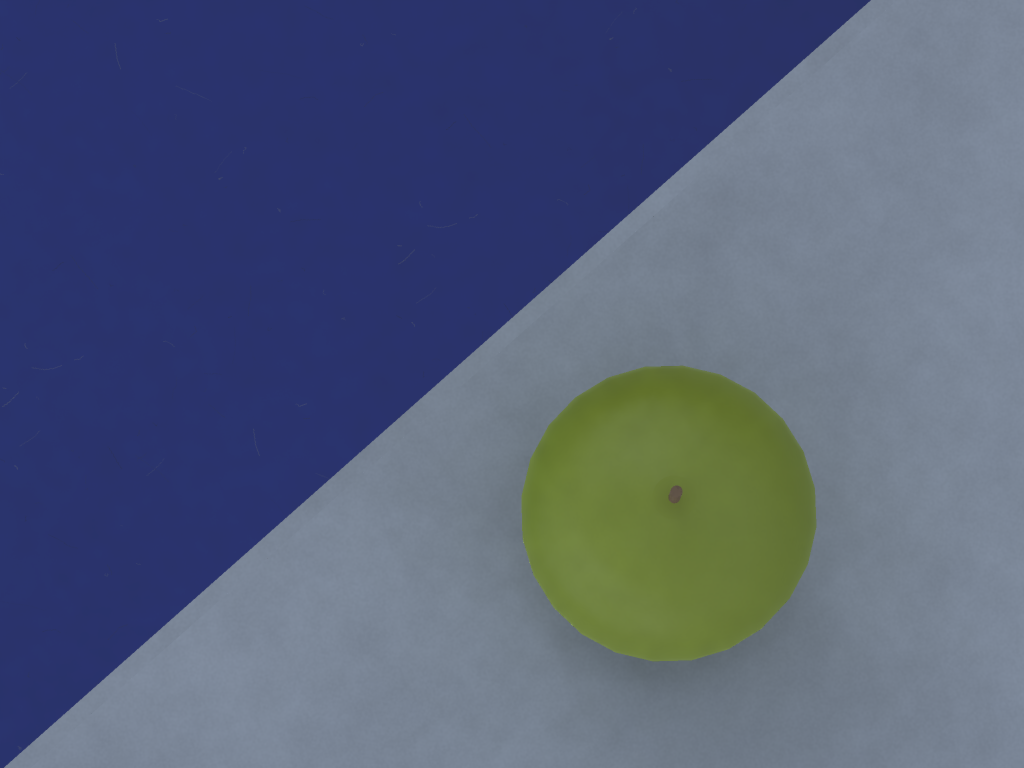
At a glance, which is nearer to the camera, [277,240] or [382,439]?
[382,439]

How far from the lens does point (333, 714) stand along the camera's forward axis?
0.789m

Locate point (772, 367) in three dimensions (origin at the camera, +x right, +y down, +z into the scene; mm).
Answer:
(59, -4, 800)

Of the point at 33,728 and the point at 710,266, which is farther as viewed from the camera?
the point at 33,728

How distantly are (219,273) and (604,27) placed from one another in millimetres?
186

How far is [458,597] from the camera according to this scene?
0.793m

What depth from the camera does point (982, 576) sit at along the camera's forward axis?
2.602 feet

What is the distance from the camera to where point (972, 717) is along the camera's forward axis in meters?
0.789

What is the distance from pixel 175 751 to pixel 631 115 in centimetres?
68.8

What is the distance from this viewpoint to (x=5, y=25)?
1.443 metres

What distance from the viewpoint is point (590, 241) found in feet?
4.690

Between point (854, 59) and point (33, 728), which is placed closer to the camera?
point (854, 59)

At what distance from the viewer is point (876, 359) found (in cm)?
80.1

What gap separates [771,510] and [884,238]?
0.301 ft

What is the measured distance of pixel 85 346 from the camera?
1.423m

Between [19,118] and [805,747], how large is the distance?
72.7 cm

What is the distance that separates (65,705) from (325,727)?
2.067ft

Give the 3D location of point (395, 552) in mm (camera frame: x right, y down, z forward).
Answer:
(-26, 38, 794)

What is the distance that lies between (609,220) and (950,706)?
0.659 metres

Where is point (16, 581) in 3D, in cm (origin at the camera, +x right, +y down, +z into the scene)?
(-19.7, 7.9, 140.9)

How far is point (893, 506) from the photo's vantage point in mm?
796
